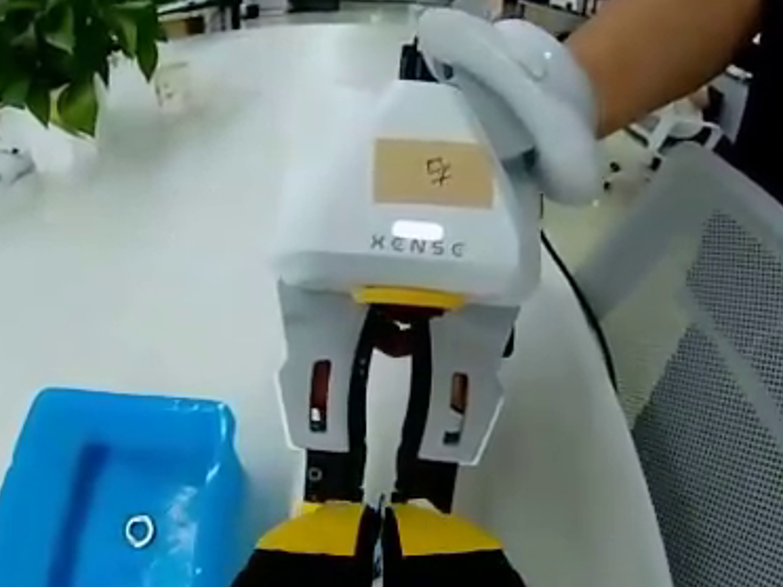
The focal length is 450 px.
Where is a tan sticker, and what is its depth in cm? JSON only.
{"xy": [415, 171], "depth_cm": 9.1}
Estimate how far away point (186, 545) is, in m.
0.188
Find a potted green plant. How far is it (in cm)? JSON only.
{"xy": [74, 17], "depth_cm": 32.1}
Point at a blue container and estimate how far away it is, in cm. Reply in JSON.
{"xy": [116, 529], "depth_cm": 18.8}
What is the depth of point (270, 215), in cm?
41.2
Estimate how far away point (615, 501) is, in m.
0.214
